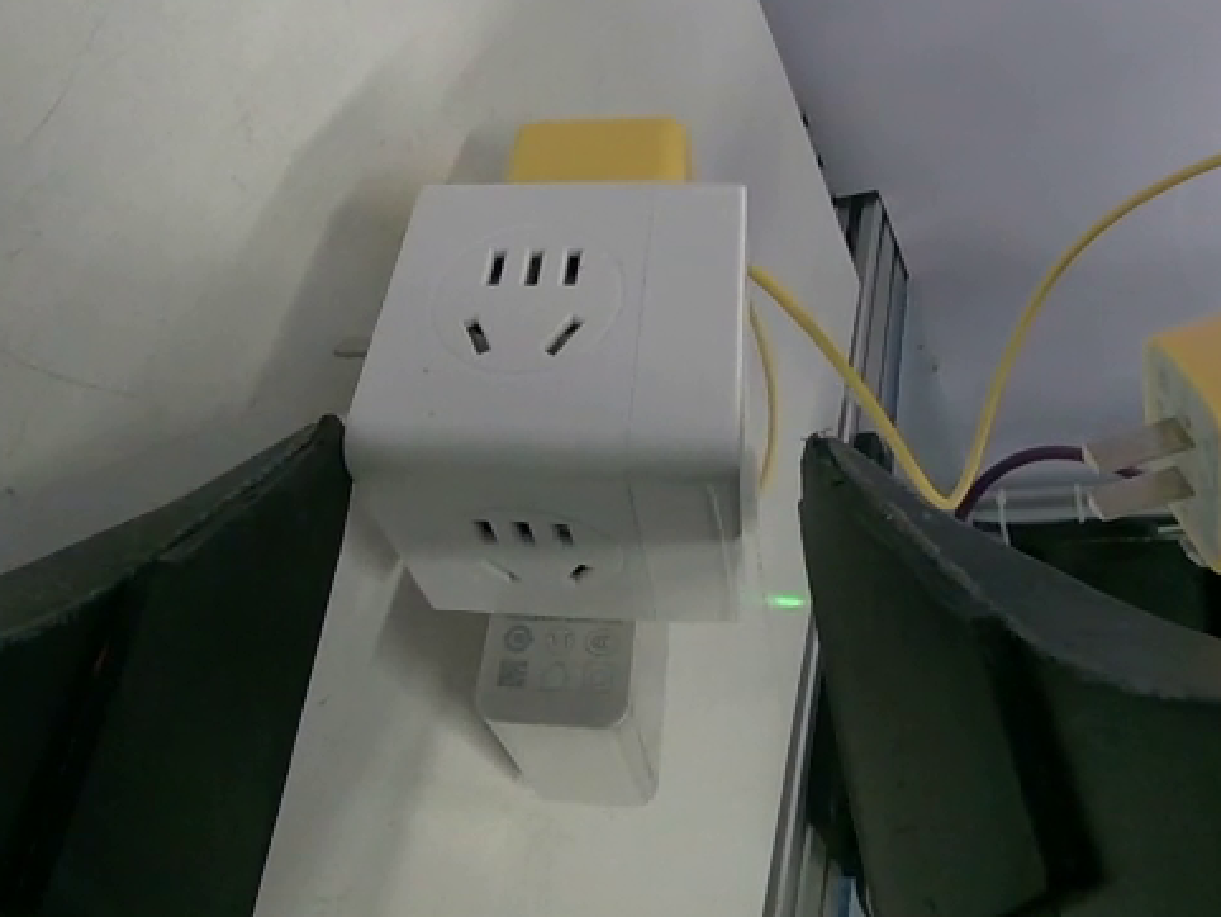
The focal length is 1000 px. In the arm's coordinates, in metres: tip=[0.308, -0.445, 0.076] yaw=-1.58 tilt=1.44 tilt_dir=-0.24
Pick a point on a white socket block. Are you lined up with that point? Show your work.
White socket block: at (545, 426)
Where the gripper would land if lowered straight down: (572, 451)
Offset right in the picture ≈ -0.011 m
Offset up in the picture ≈ 0.000 m
Picture right, in the arm's axes = (cos(yaw), sin(yaw)) = (cos(-1.58), sin(-1.58)) = (-0.009, -1.000)
Picture up, in the arm's axes = (-sin(yaw), cos(yaw)) = (1.000, -0.009)
Move = offset right · picture right + offset up · picture up = -0.011 · (-0.009, -1.000) + 0.000 · (1.000, -0.009) = (0.000, 0.011) m
New position = tip + move = (0.308, -0.445) + (0.000, 0.011) = (0.308, -0.434) m
Distance to move = √(0.000² + 0.011²) = 0.011 m
Lined up (within 0.02 m)? 0.011 < 0.02, so yes
